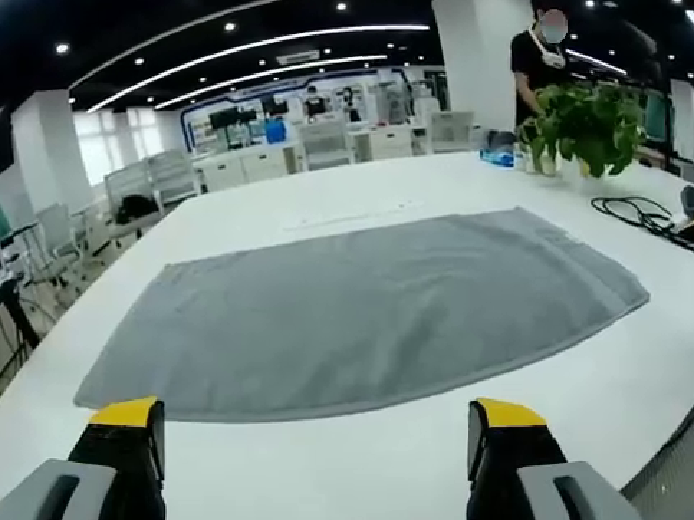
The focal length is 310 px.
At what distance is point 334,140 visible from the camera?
2658 mm

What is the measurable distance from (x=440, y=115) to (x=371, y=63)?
416.4 cm

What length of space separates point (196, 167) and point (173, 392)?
2.854 m

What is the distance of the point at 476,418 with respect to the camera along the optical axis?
0.300ft

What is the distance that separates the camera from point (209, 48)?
3.884 metres

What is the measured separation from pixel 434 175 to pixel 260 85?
605.6cm

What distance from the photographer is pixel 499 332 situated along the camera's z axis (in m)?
0.264

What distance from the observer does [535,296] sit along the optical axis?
0.989 feet

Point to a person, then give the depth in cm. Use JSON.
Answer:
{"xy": [538, 53], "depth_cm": 110.5}

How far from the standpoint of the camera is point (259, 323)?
0.329m

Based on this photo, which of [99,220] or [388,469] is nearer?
[388,469]

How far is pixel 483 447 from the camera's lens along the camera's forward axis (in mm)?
75

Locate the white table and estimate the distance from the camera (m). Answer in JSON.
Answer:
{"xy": [354, 484], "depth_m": 0.160}

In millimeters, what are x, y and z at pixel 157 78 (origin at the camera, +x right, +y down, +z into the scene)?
(-3347, -3332, 3981)

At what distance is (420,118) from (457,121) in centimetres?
54.0

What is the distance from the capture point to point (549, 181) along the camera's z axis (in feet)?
2.319

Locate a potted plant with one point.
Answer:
(586, 127)

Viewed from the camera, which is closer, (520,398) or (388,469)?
(388,469)

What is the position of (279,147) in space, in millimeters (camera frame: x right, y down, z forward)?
(-613, -1046, 2639)

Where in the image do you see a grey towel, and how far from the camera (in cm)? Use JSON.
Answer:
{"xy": [359, 312], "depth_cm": 32.7}

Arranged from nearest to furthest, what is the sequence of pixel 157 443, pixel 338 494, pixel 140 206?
pixel 157 443 < pixel 338 494 < pixel 140 206
